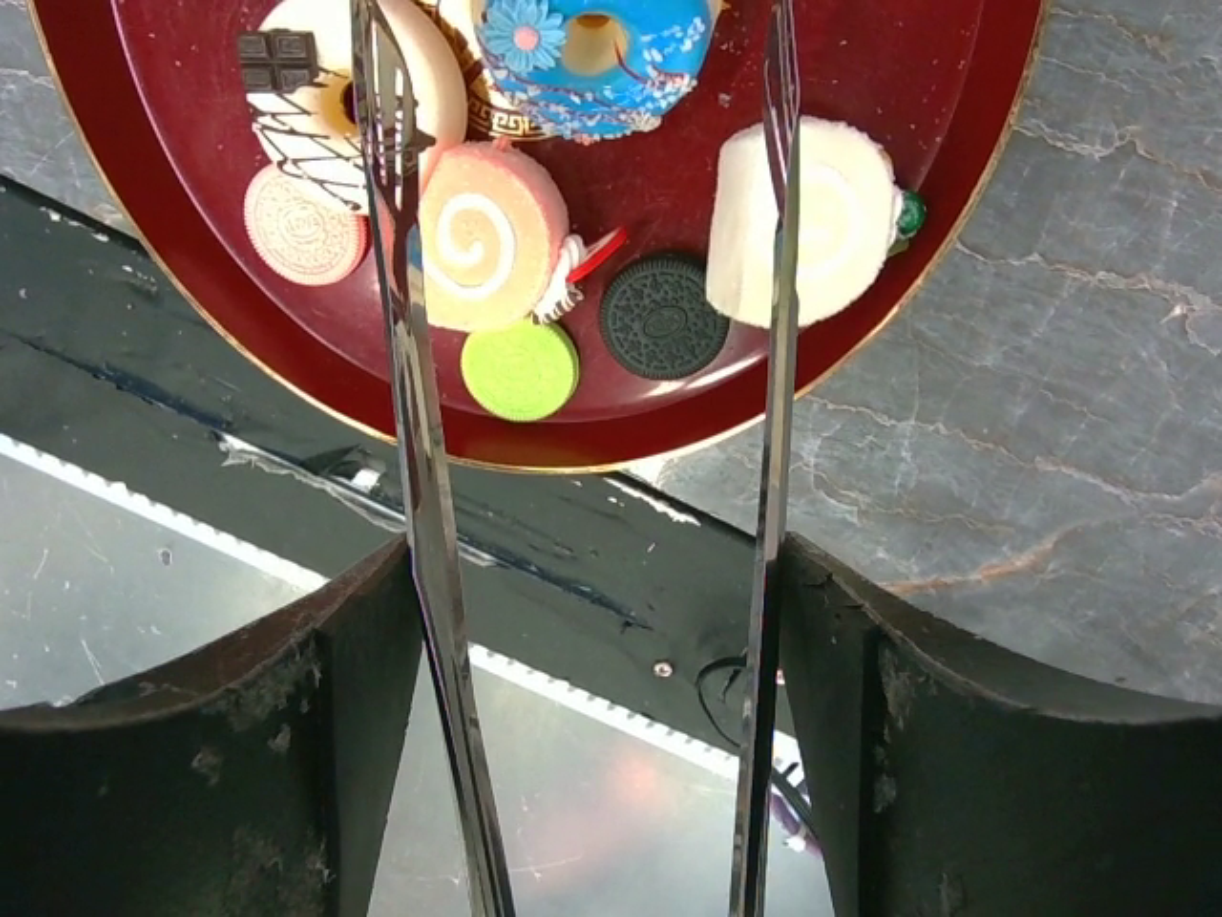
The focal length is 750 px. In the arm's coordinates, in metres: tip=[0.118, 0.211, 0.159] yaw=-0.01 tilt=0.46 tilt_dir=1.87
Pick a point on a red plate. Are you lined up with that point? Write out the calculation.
Red plate: at (927, 75)
Going straight down, the gripper lands at: (652, 349)
Error right in the image: about 0.083 m
Error up in the image: about 0.088 m
Image right, in the arm's axes = (cos(yaw), sin(yaw)) = (cos(-0.01), sin(-0.01)) = (1.000, -0.010)
Image up, in the arm's axes = (-sin(yaw), cos(yaw)) = (0.010, 1.000)
Move = error right * image right + error up * image up = 0.083 * (1.000, -0.010) + 0.088 * (0.010, 1.000) = (0.084, 0.087) m
Goal = tip + move = (0.118, 0.211) + (0.084, 0.087) = (0.202, 0.298) m
Distance to move = sqrt(0.084^2 + 0.087^2) = 0.121 m
Lined up (within 0.02 m)? 0.121 >= 0.02, so no
